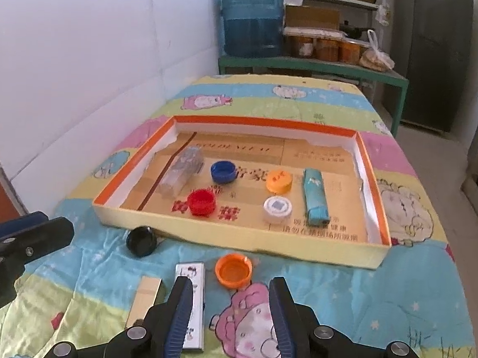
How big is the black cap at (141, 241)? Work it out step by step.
True size ≈ 3.2 cm
Opposite edges: (131, 254), (152, 228)
Size in the image = √((152 − 131)² + (254 − 228)²) = 33 px
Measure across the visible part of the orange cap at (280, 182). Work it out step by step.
True size ≈ 2.9 cm
Opposite edges: (266, 179), (291, 185)
Size in the image = √((291 − 266)² + (185 − 179)²) = 26 px
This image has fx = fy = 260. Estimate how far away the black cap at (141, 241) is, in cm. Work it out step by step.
Distance = focal length × true size / size in the image = 260 × 3.2 / 33 = 25.2 cm
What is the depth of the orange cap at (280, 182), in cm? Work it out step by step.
Distance = focal length × true size / size in the image = 260 × 2.9 / 26 = 29.0 cm
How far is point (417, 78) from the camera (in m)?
1.35
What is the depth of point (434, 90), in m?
1.35
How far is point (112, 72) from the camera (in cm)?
36.9
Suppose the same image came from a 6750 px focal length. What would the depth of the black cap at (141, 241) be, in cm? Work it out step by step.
Distance = focal length × true size / size in the image = 6750 × 3.2 / 33 = 654.5 cm
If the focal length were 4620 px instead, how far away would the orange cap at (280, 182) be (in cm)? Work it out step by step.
Distance = focal length × true size / size in the image = 4620 × 2.9 / 26 = 515.3 cm
